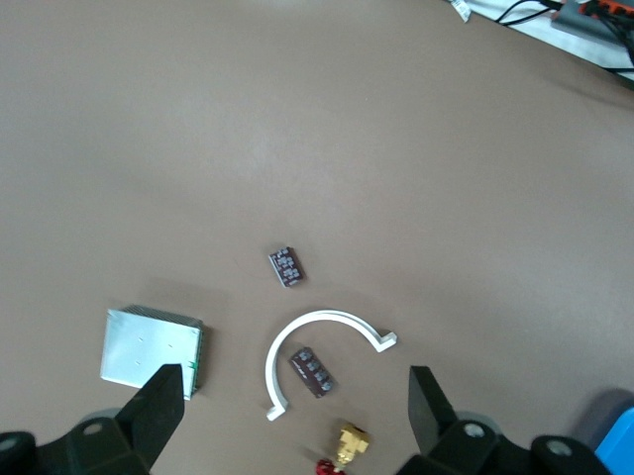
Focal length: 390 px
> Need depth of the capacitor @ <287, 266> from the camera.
roughly 0.487 meters
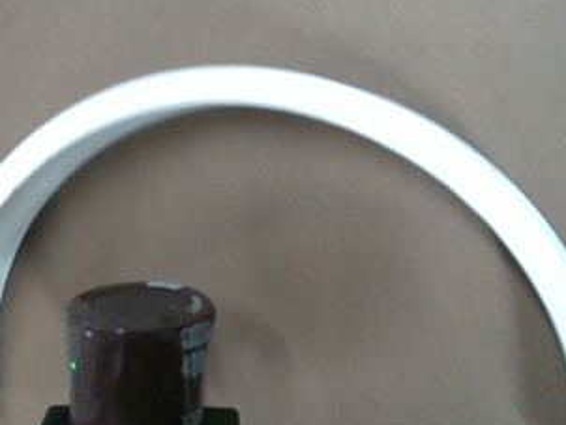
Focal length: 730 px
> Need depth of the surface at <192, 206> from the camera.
roughly 0.179 meters
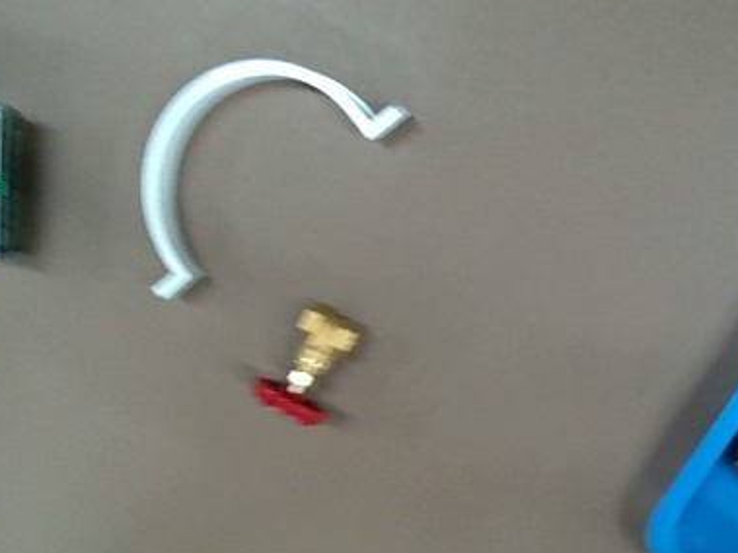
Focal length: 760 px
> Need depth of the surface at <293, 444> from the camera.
roughly 0.529 meters
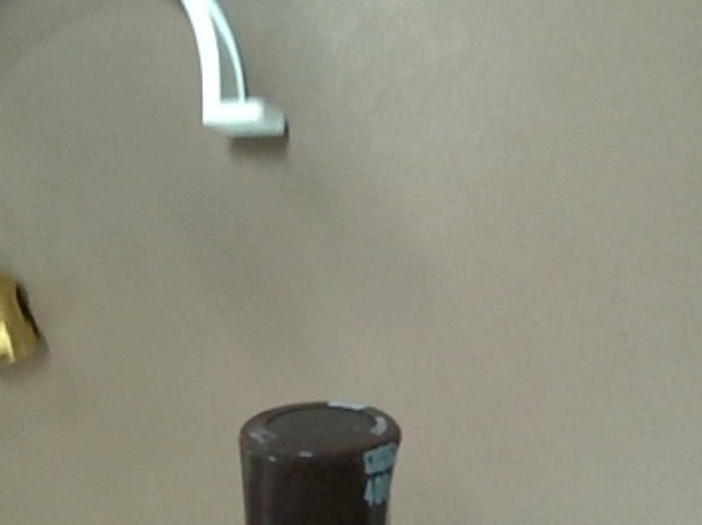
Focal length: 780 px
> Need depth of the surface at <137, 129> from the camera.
roughly 0.340 meters
